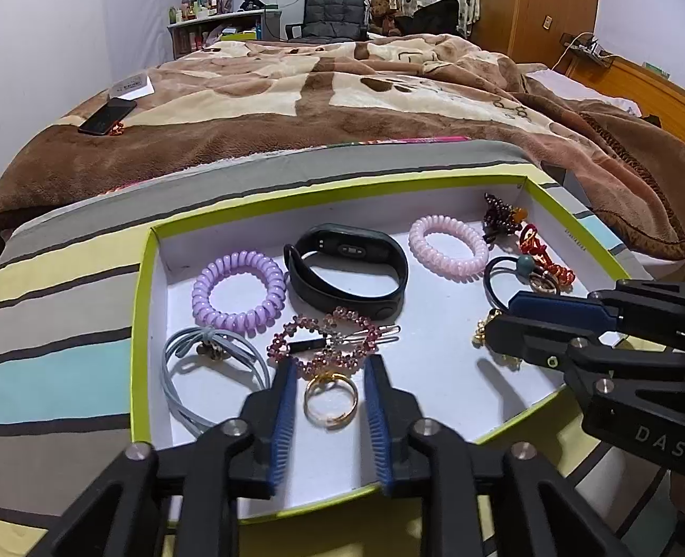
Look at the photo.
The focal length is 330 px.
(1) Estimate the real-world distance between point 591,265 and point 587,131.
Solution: 790 millimeters.
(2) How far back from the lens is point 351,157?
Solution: 274 millimeters.
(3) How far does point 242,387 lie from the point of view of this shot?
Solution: 132 millimeters.
